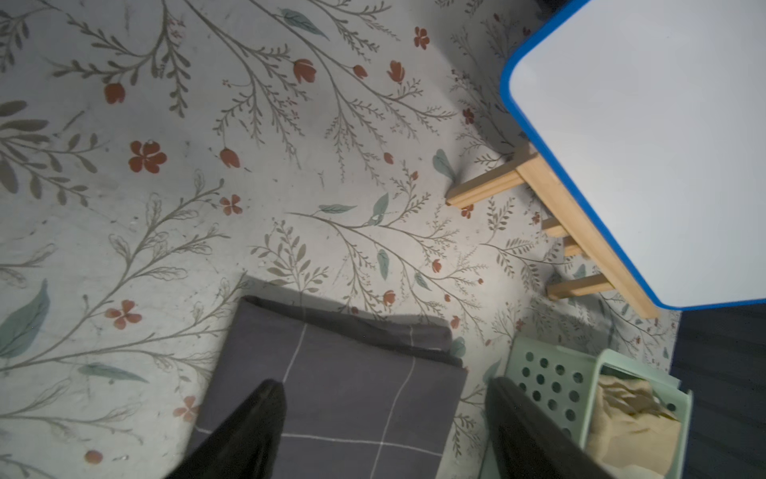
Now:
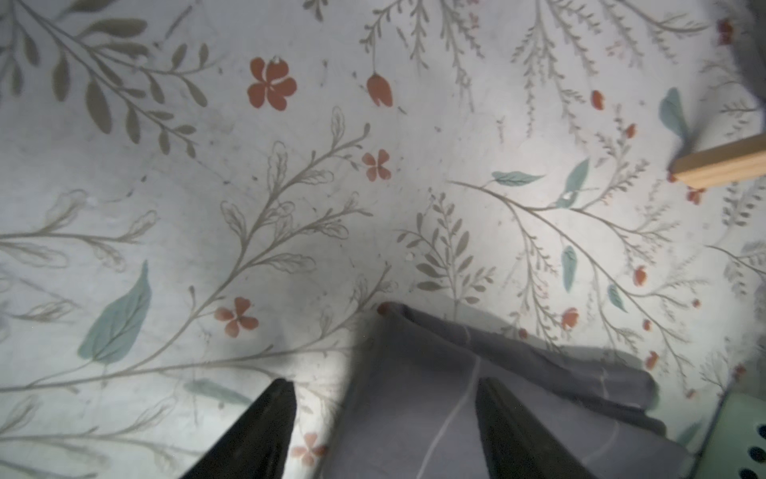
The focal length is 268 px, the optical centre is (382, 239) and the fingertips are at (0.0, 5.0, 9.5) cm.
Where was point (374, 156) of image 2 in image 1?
[228, 199]
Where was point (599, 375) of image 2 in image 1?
[407, 331]
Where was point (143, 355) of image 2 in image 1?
[41, 348]
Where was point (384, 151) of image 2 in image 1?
[236, 195]
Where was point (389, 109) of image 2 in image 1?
[238, 169]
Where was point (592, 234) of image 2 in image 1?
[397, 240]
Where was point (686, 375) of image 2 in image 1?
[482, 330]
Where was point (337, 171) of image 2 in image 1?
[201, 210]
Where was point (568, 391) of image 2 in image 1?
[385, 344]
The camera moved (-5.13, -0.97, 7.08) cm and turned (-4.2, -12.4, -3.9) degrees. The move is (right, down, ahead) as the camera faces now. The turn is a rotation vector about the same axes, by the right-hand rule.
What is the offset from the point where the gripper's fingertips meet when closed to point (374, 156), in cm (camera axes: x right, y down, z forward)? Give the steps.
In image 1: (228, 199)
Lens distortion: small
With the camera's turn undone = (228, 199) rotated by (4.2, 12.4, 3.9) degrees = (299, 175)
Shift in x = 299 - 374 = -75 px
Pixels from centre = 299 - 382 = -83 px
Depth = (focal length · move right - pixels from centre · move ahead) / shift = (268 · (-5.13) - (-83) · 7.08) / (-75) = (-1374.84 - (-587.64)) / (-75) = -787.2 / (-75) = 10.5 cm
Right of the camera ≈ -0.3 cm
Down from the camera ≈ -3.0 cm
Offset = (right, down, depth) - fingertips = (-0.3, -3.0, 10.5) - (0.0, 5.0, 9.5) = (-0.3, -8.0, 1.0) cm
Between the fingers? no
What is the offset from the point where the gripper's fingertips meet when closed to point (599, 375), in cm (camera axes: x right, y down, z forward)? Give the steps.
In image 1: (407, 331)
Lens distortion: small
With the camera's turn undone = (407, 331) rotated by (4.2, 12.4, 3.9) degrees = (460, 316)
Shift in x = 460 - 599 = -139 px
Pixels from centre = 460 - 382 = 78 px
Depth = (focal length · move right - pixels from centre · move ahead) / shift = (268 · (-5.13) - 78 · 7.08) / (-139) = (-1374.84 - 552.24) / (-139) = -1927.08 / (-139) = 13.9 cm
Right of the camera ≈ 11.3 cm
Down from the camera ≈ 6.6 cm
Offset = (right, down, depth) - fingertips = (11.3, 6.6, 13.9) - (0.0, 5.0, 9.5) = (11.3, 1.6, 4.4) cm
Between the fingers? no
